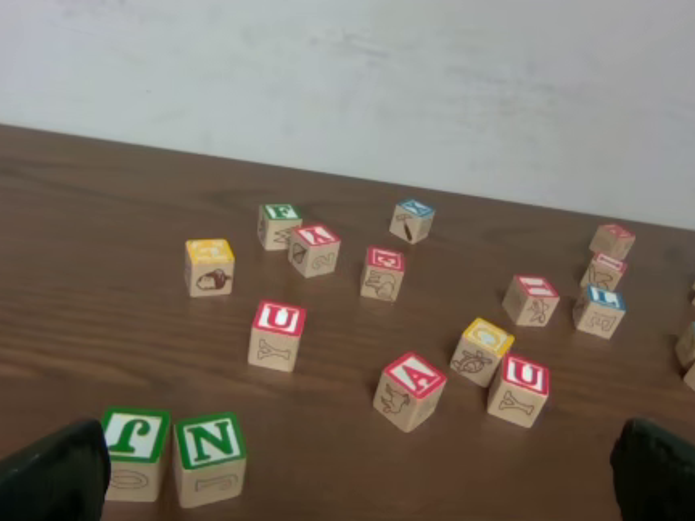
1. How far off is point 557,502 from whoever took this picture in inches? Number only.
11.4
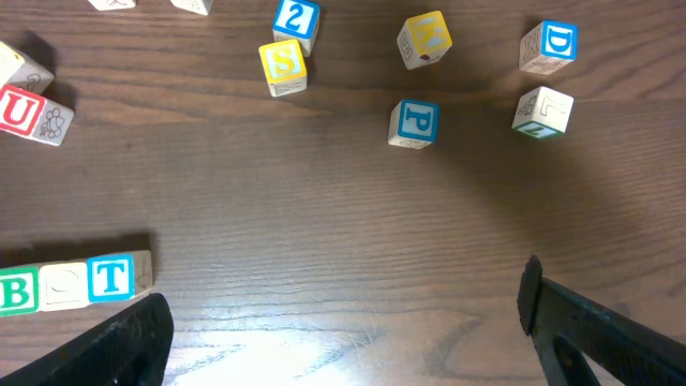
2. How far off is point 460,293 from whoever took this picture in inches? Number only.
11.3
